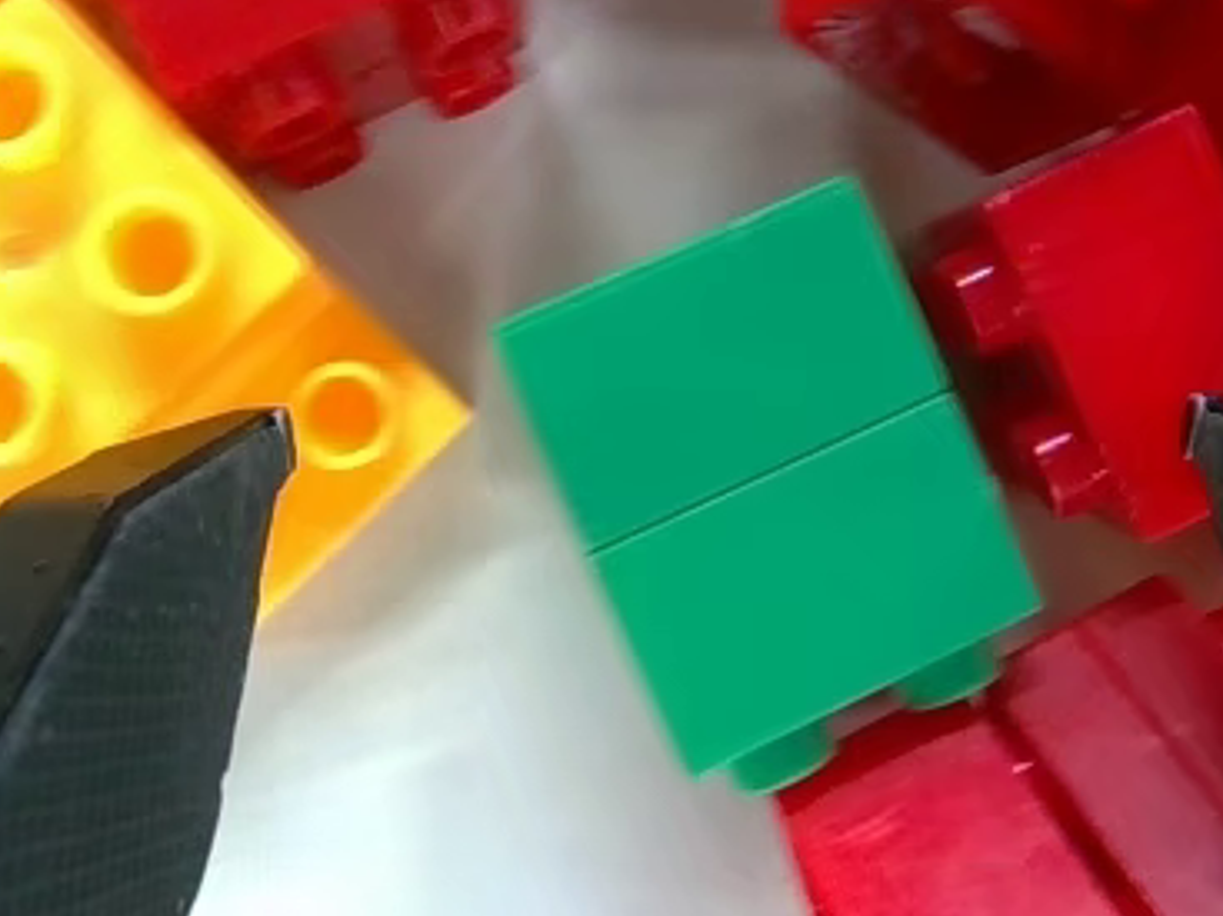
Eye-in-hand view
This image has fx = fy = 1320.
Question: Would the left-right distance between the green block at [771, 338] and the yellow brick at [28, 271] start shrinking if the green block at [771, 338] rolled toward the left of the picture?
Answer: Yes.

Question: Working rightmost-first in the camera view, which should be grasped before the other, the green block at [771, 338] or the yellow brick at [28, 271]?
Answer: The green block.

